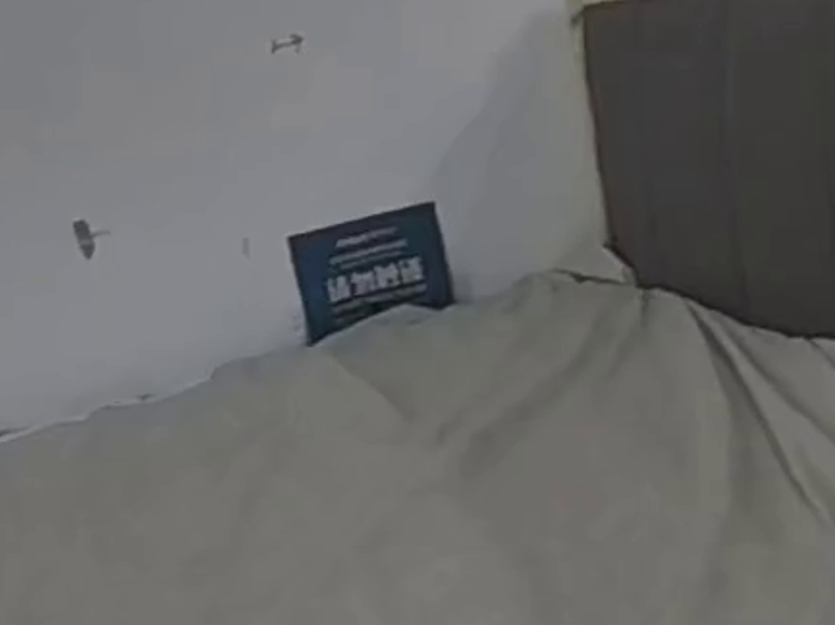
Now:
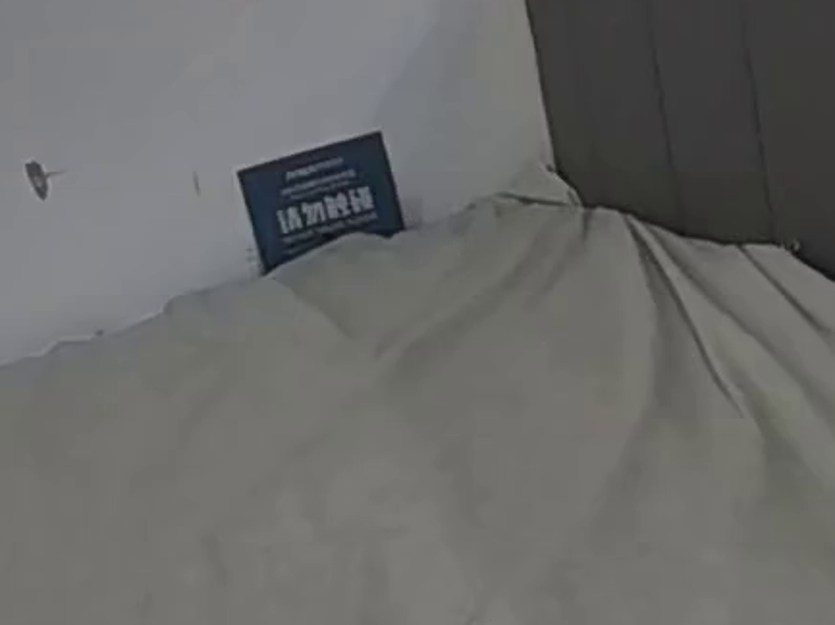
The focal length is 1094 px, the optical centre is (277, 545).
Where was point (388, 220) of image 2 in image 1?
[438, 293]
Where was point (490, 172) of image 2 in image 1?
[544, 247]
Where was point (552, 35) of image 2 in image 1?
[613, 110]
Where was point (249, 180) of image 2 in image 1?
[299, 246]
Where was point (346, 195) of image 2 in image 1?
[396, 265]
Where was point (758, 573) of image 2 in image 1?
out of view
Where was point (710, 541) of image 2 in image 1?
out of view
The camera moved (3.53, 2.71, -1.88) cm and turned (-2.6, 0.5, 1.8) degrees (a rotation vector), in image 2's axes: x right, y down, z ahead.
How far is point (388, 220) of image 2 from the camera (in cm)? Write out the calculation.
In image 1: (438, 293)
Lens distortion: too large to triangulate
Depth ≈ 126.9 cm
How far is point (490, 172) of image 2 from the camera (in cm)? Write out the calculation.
In image 1: (544, 247)
Lens distortion: too large to triangulate
Depth ≈ 126.0 cm
